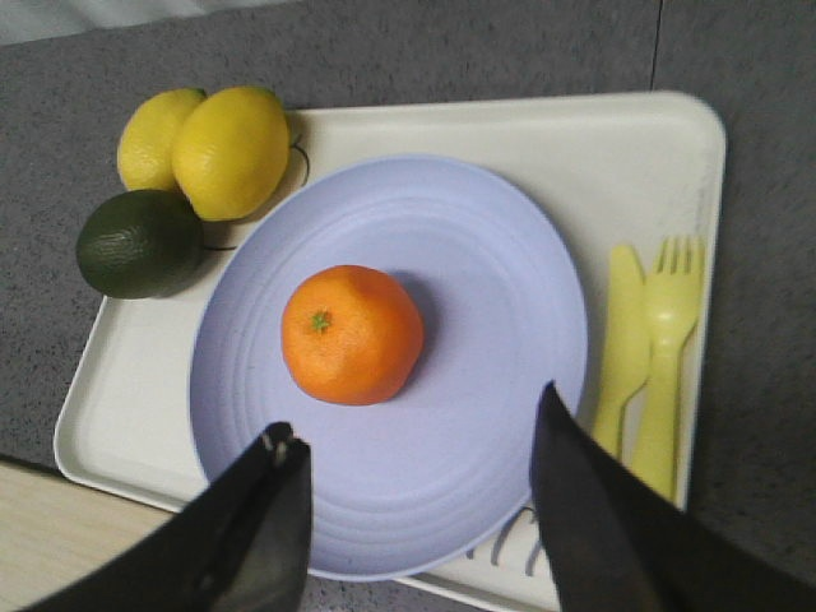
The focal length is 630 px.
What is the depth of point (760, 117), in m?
0.320
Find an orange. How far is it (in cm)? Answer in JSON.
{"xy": [352, 332], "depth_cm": 29.3}
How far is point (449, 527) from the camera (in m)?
0.298
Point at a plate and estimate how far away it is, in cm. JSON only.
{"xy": [421, 472], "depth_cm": 32.4}
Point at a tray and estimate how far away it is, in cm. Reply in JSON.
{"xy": [619, 166], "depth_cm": 34.0}
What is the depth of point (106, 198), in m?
0.486
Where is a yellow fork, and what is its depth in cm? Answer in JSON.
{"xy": [676, 279], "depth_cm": 30.0}
